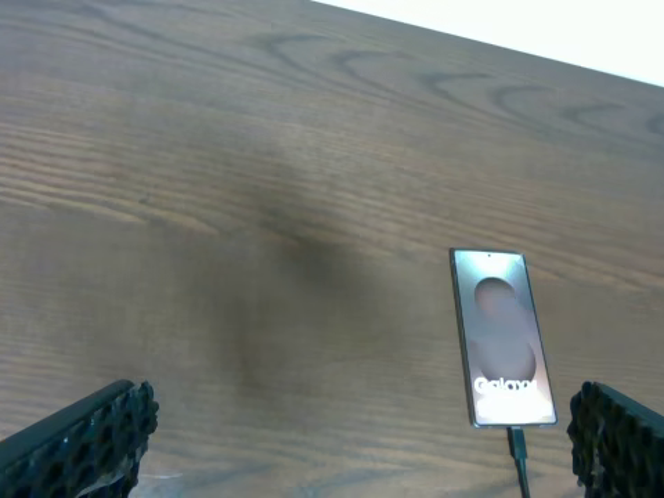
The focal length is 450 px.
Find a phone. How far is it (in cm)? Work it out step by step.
Position in the image: (502, 346)
Endpoints: (491, 251), (514, 425)
Span in the image = sqrt((514 - 491)**2 + (425 - 251)**2) = 176 px
Real span ~ 16.0 cm
Depth = focal length * real span / span in the image = 450 * 16.0 / 176 = 40.9 cm
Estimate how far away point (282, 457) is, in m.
0.326
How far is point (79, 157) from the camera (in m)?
0.393
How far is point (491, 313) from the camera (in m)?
0.414
